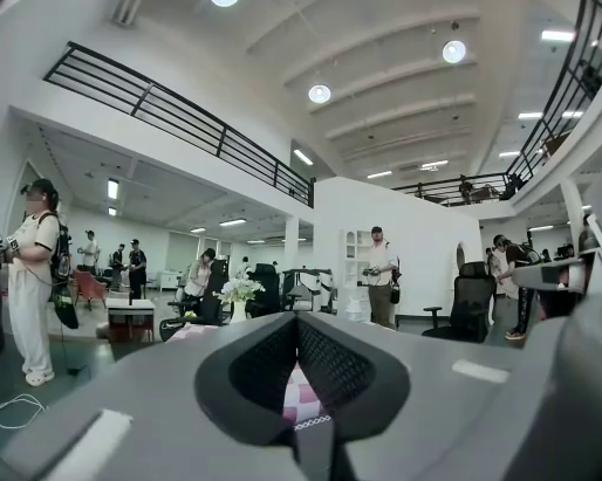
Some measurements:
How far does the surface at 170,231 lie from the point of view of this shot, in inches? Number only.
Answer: 200
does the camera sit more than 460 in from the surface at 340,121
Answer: no
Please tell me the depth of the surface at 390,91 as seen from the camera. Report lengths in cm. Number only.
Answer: 394
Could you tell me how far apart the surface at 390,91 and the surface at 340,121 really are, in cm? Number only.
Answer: 197
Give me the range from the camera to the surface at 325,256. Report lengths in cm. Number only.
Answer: 447
